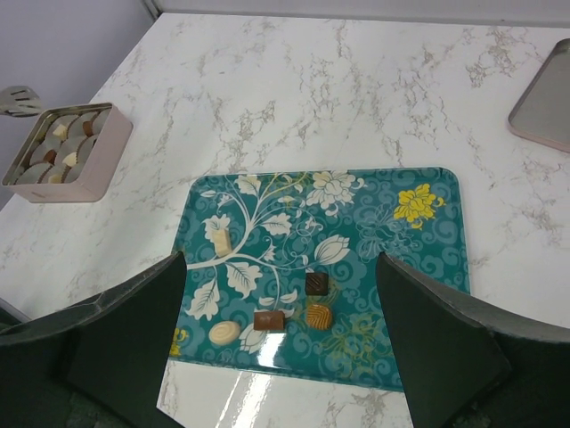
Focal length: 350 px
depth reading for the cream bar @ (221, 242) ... 18.6 inches
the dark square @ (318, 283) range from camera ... 16.3 inches
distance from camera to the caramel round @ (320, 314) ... 15.3 inches
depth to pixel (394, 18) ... 25.0 inches
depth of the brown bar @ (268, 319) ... 15.9 inches
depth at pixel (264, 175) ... 20.2 inches
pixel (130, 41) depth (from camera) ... 34.4 inches
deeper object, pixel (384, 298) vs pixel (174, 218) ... Pixel (174, 218)
